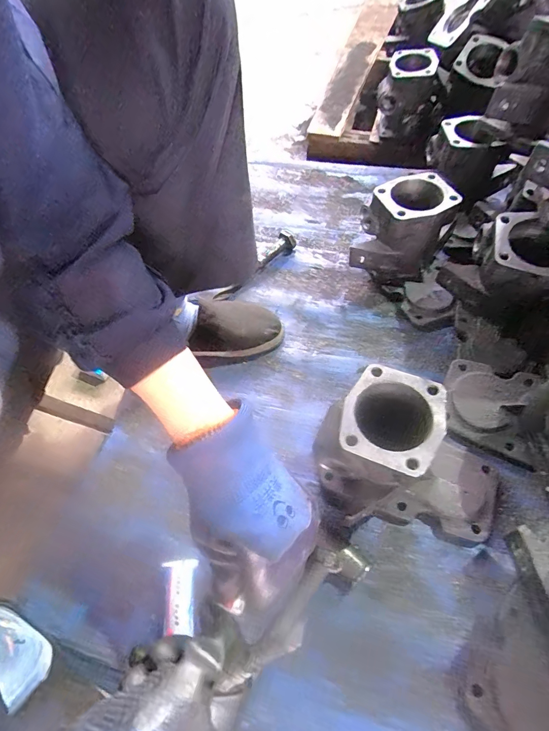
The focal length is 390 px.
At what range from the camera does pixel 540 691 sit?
34.0cm

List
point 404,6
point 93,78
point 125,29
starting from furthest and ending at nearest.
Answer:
point 404,6 > point 93,78 > point 125,29

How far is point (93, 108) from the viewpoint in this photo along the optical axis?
27.0cm

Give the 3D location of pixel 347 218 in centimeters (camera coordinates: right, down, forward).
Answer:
(13.7, -27.4, 73.2)

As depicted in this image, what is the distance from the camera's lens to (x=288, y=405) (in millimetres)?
534

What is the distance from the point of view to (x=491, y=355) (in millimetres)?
509

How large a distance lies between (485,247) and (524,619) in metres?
0.417

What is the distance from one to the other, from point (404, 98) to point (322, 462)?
78.0 cm

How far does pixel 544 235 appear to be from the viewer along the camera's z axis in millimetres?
462

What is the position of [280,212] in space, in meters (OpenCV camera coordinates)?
(0.012, -0.296, 0.759)

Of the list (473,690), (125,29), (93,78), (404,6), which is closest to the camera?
(125,29)

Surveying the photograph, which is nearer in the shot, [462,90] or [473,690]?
[473,690]

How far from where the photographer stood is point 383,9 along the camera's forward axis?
4.033ft

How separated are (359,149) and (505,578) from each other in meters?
0.913

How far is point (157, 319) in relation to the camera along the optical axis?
10.89 inches

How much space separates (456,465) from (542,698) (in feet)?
0.679

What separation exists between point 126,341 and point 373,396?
25.6 cm

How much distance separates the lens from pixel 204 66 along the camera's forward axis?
25.1 cm

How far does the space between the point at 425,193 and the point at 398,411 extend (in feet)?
1.169

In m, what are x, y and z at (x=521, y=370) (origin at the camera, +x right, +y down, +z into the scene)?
(0.308, 0.006, 0.490)

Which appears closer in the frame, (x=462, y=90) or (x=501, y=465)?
(x=501, y=465)

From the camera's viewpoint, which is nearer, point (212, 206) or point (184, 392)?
point (184, 392)

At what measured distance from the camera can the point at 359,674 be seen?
375mm
